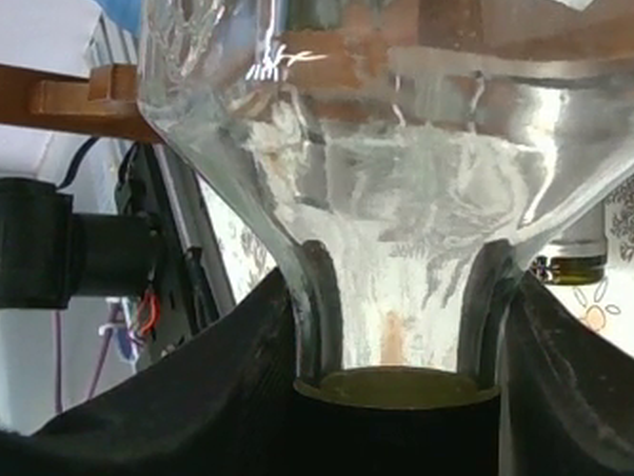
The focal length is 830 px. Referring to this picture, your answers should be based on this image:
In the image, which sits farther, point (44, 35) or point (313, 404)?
point (44, 35)

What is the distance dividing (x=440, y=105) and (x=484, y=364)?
3.7cm

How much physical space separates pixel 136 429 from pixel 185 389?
1.4 cm

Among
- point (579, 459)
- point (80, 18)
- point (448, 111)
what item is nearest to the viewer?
point (579, 459)

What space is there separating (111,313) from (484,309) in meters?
0.664

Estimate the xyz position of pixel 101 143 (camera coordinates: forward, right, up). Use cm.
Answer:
(78.3, -19.7, 8.9)

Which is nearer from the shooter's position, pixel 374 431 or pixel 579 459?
pixel 579 459

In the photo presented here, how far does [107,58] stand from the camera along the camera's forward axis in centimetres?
80.9

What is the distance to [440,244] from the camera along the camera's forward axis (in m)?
0.100

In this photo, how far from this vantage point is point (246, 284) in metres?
0.546

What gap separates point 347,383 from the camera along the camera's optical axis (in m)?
0.104

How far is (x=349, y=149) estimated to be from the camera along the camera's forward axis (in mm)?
93

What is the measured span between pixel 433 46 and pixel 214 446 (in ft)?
0.151

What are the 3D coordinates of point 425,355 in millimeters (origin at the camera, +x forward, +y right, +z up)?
(103, 14, -14)

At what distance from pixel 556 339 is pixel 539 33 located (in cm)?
3.6

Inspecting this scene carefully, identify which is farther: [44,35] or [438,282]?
[44,35]

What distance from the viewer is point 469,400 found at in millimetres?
104

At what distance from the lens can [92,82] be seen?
1.188 ft

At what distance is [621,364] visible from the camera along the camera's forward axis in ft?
0.293

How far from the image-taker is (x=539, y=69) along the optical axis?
0.089m

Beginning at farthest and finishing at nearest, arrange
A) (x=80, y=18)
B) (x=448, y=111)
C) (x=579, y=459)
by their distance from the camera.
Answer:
(x=80, y=18) → (x=448, y=111) → (x=579, y=459)

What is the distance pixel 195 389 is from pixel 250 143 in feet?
0.095

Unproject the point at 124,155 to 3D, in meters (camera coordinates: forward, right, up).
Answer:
(0.727, -0.163, 0.073)
